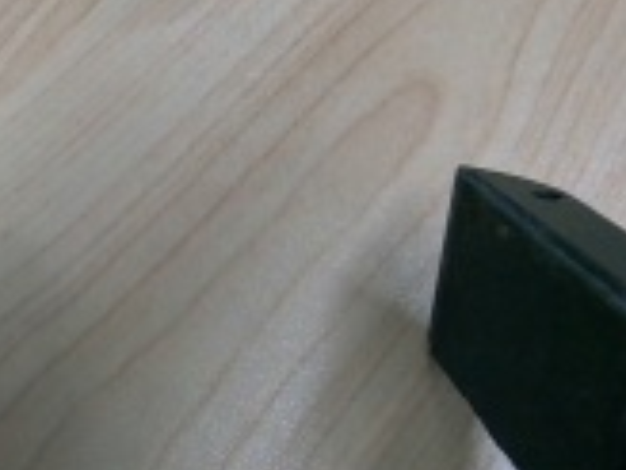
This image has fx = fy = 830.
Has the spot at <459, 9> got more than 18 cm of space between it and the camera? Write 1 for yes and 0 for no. 0
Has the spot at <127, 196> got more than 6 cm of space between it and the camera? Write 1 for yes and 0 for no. 1
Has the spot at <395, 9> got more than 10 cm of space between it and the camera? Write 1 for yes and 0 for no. 1
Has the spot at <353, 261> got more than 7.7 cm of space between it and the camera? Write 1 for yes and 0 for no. 1
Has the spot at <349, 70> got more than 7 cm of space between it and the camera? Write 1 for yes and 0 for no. 1
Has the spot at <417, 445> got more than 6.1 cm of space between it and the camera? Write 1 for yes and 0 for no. 1
